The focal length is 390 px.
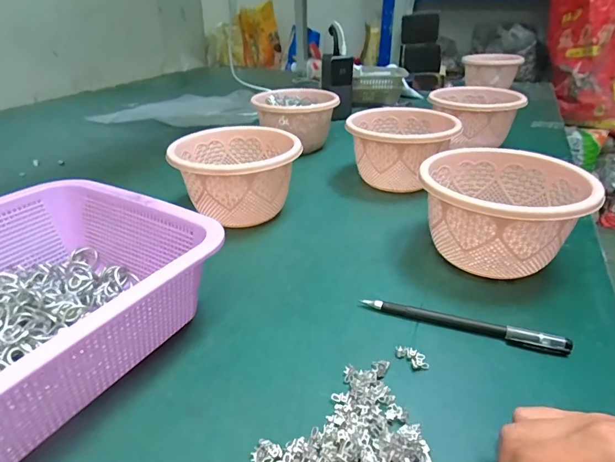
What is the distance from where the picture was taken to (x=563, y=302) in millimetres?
344

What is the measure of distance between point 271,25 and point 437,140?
1.99m

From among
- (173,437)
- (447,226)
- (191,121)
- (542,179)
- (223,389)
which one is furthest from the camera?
(191,121)

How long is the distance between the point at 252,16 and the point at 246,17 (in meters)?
0.04

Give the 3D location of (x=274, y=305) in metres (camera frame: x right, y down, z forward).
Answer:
(-0.029, 0.065, 0.346)

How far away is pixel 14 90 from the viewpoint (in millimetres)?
1634

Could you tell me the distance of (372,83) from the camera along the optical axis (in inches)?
36.93

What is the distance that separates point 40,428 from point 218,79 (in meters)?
1.12

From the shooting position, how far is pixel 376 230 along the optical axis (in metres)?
0.44

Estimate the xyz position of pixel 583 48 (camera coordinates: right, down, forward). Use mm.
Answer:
(1455, -961, 2076)

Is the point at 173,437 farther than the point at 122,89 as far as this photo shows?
No

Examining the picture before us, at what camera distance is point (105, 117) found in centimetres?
85.4

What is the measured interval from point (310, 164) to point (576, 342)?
0.44 metres

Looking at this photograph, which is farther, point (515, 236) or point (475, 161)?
point (475, 161)

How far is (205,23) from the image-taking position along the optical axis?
2.19m

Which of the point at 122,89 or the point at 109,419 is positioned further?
the point at 122,89

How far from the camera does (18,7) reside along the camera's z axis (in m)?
1.54

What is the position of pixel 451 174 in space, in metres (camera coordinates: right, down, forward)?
(0.153, -0.059, 0.417)

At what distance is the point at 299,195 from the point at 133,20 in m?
1.72

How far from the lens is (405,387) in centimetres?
26.6

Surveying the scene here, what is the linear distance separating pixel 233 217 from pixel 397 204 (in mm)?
206

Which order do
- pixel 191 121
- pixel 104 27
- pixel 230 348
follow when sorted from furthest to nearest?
1. pixel 104 27
2. pixel 191 121
3. pixel 230 348

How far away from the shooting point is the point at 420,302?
336mm
